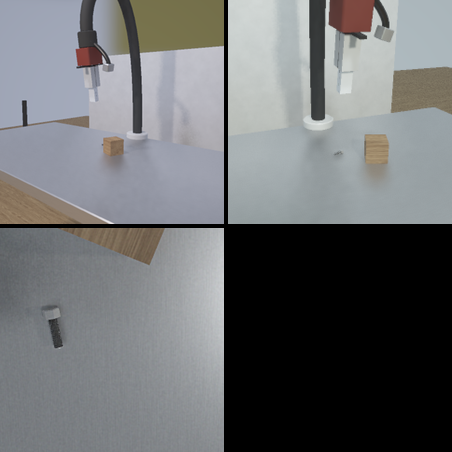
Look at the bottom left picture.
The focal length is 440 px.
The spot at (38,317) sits 27.5cm from the camera.
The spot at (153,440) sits 28.9cm from the camera.
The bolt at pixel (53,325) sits 26.8cm from the camera.
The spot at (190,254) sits 25.5cm from the camera.
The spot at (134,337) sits 27.2cm from the camera.
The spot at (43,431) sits 29.6cm from the camera.
